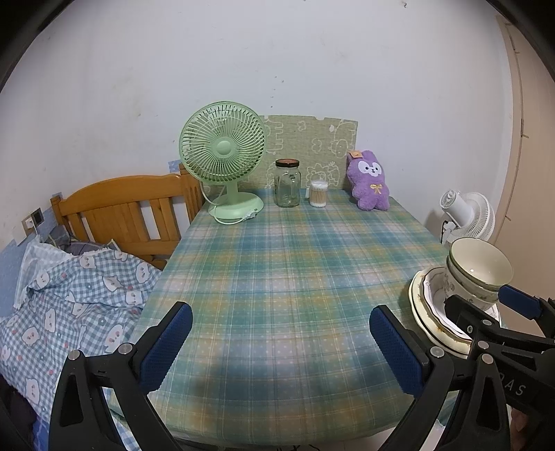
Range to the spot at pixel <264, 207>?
0.652 m.
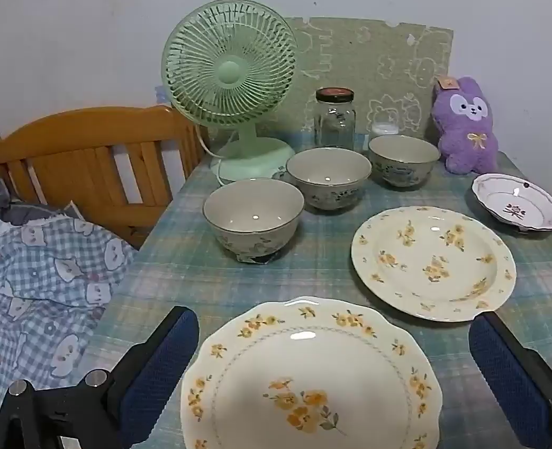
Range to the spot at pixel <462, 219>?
0.399 m.
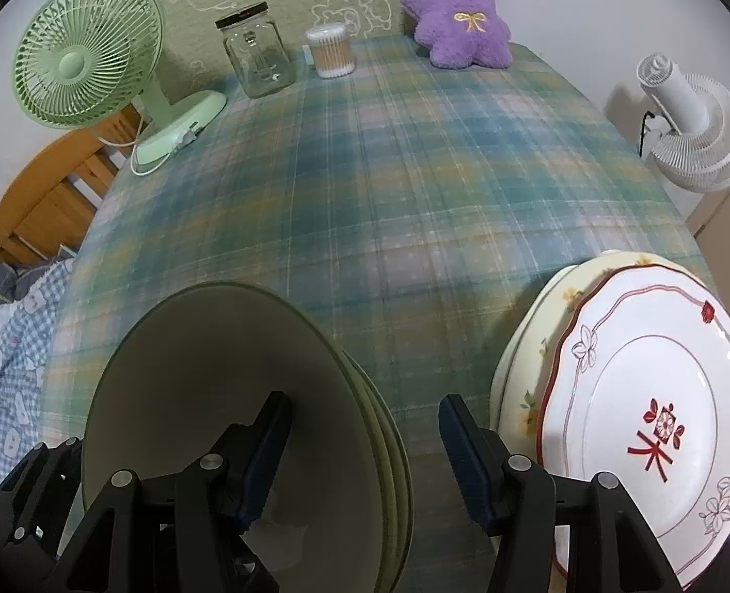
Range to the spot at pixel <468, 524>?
0.126 m.
